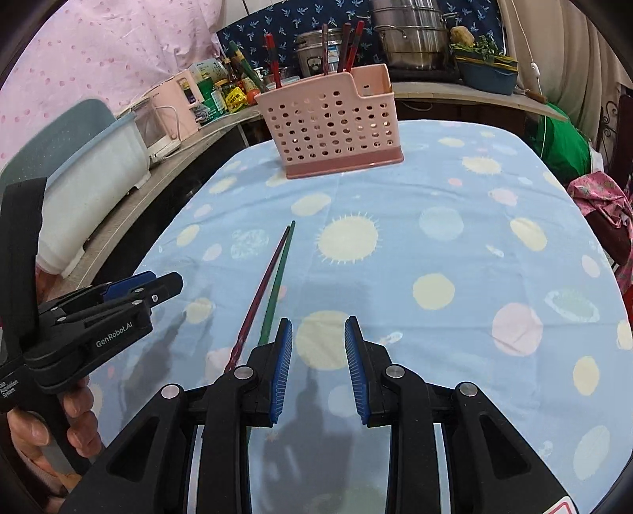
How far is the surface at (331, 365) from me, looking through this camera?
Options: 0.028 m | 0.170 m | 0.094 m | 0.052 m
0.170 m
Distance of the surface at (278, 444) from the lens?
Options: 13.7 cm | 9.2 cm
13.7 cm
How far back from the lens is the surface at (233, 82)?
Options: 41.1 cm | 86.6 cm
86.6 cm
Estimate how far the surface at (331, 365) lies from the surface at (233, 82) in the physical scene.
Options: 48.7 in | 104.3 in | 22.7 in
48.7 in
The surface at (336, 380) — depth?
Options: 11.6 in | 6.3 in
6.3 in
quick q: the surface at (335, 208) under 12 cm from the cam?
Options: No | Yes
No
